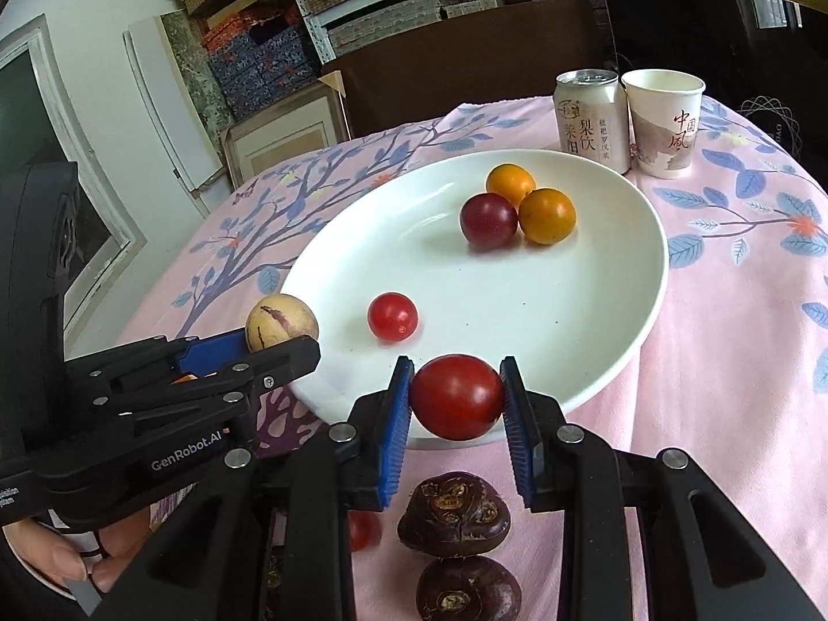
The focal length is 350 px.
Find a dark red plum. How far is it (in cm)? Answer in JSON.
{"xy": [488, 221], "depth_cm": 22.5}
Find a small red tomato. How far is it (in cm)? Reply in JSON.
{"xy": [393, 316], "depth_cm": 19.5}
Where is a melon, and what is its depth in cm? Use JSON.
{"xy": [281, 321], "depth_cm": 15.1}
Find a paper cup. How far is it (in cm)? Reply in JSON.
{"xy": [665, 122], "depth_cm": 21.9}
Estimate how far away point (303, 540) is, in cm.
4.3
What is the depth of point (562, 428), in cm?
7.7
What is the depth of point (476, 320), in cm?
20.5
